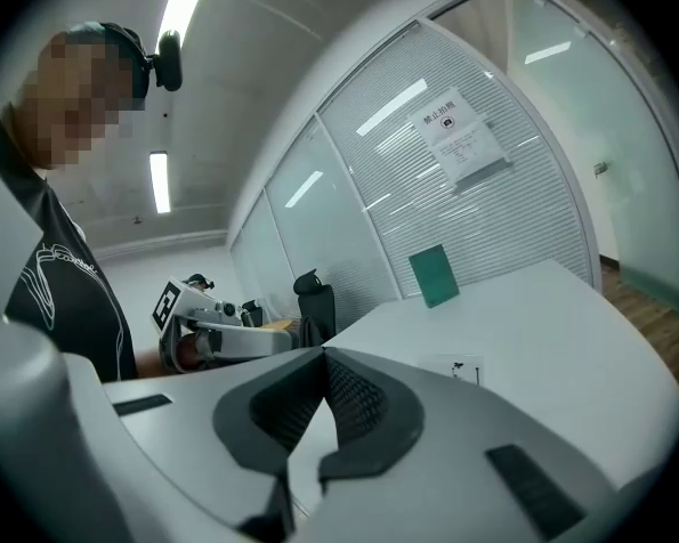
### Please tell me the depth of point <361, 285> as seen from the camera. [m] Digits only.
1.323

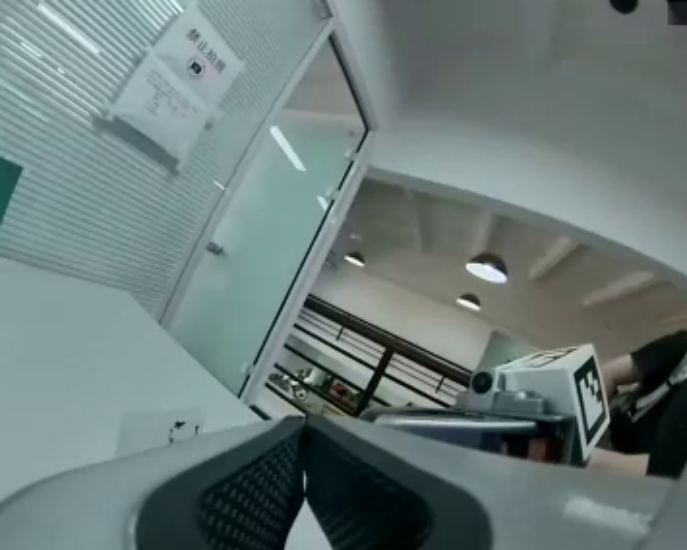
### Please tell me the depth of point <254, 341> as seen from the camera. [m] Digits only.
2.020

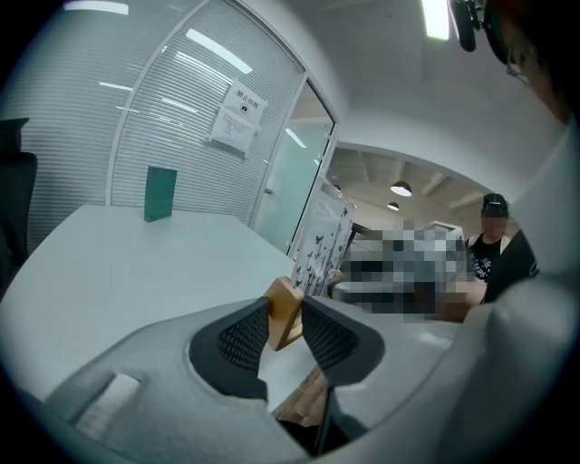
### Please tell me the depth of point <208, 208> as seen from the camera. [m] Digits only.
0.955

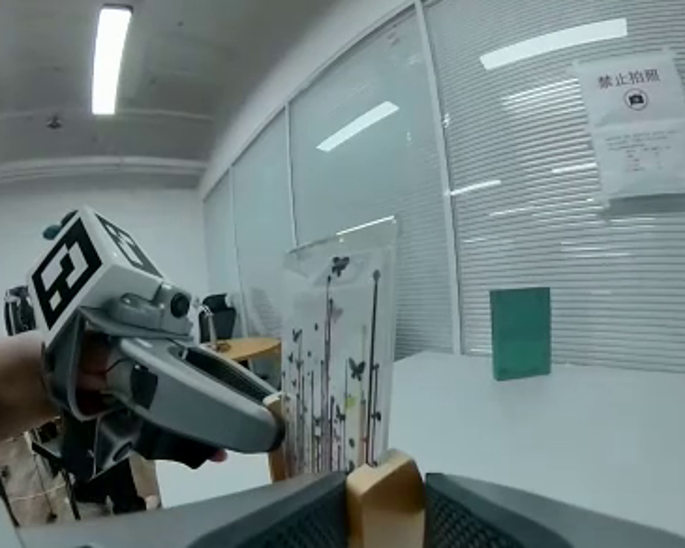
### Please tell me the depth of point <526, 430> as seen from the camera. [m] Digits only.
0.403

